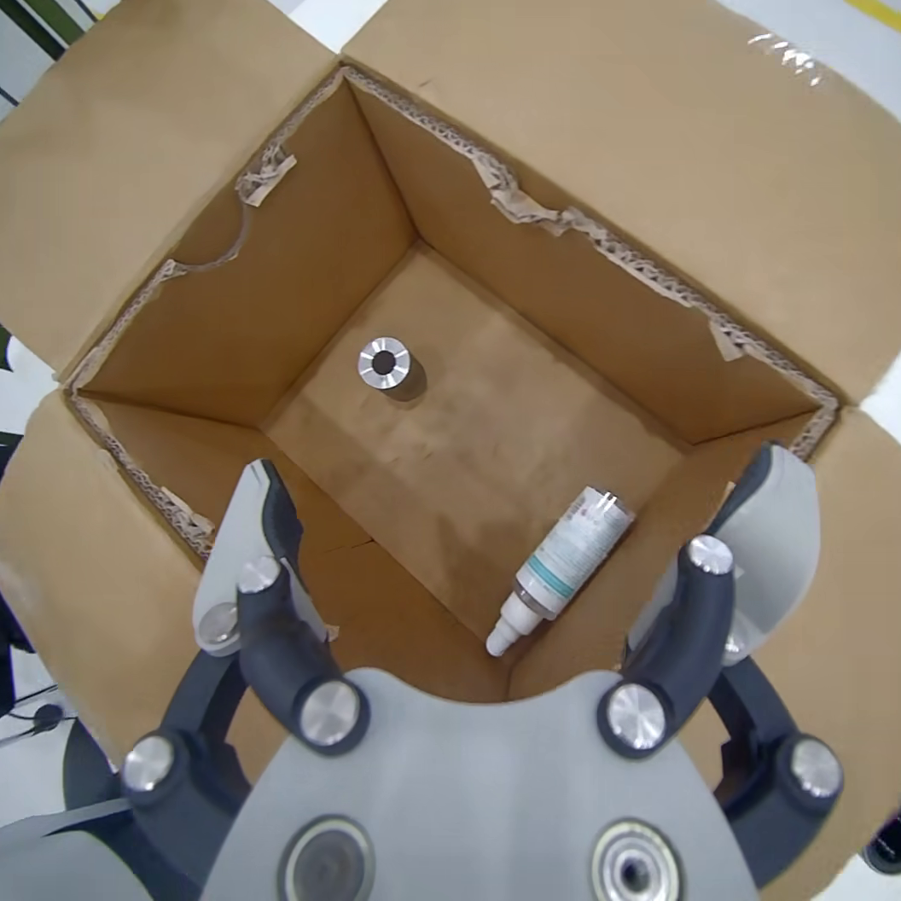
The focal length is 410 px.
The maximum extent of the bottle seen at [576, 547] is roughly fifteen centimetres.
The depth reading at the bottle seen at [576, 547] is twenty-eight centimetres.
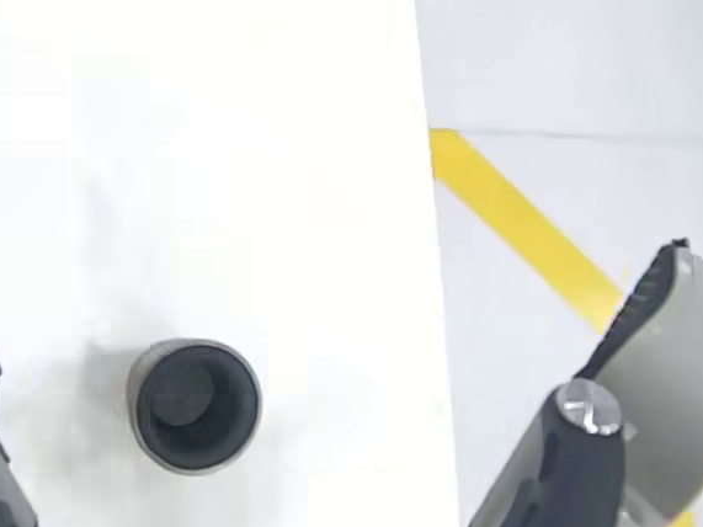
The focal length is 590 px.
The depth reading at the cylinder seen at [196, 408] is twenty-four centimetres.
